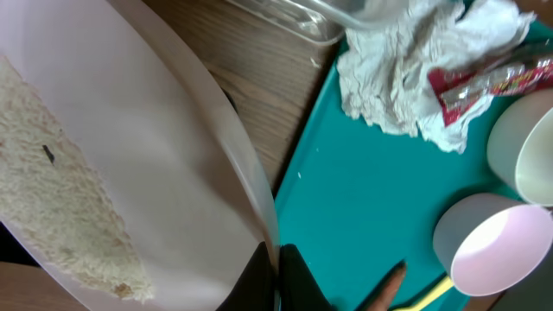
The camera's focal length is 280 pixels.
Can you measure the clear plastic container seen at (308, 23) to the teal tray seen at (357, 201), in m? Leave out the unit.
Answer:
0.182
